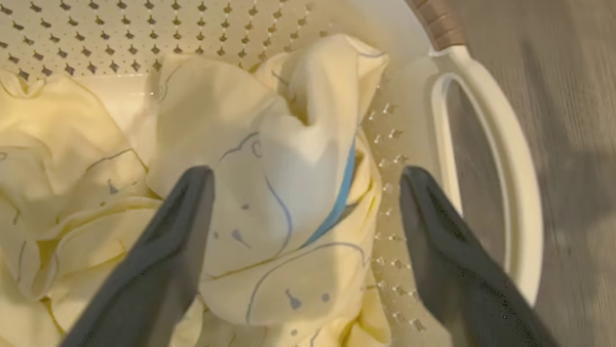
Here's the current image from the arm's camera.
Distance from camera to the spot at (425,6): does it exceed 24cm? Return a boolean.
False
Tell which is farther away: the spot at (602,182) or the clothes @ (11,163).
The spot at (602,182)
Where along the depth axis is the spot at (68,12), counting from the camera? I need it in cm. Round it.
20cm
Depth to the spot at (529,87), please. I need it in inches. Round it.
15in
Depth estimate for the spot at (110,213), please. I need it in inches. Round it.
9in
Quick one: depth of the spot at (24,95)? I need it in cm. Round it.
24cm
